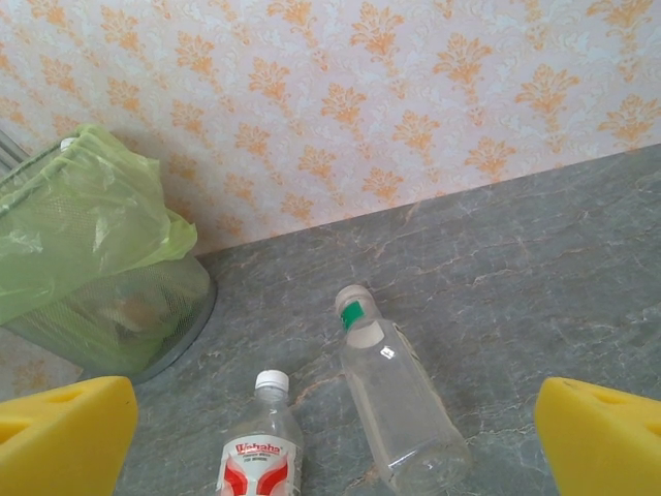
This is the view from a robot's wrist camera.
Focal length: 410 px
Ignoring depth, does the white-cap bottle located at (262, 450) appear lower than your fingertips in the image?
yes

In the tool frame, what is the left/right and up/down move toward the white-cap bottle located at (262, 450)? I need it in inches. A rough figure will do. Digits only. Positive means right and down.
(-2, 8)

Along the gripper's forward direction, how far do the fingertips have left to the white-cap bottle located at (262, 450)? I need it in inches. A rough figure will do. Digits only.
6

